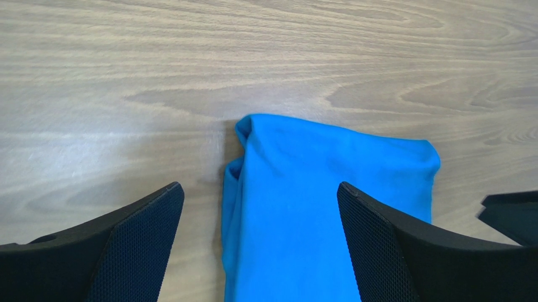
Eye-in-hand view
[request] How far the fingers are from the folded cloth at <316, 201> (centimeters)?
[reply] 13.1
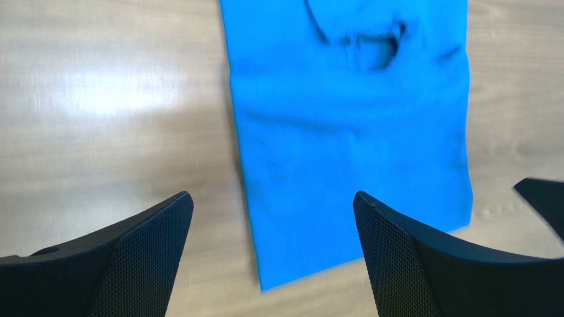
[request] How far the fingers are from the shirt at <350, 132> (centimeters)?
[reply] 12.5
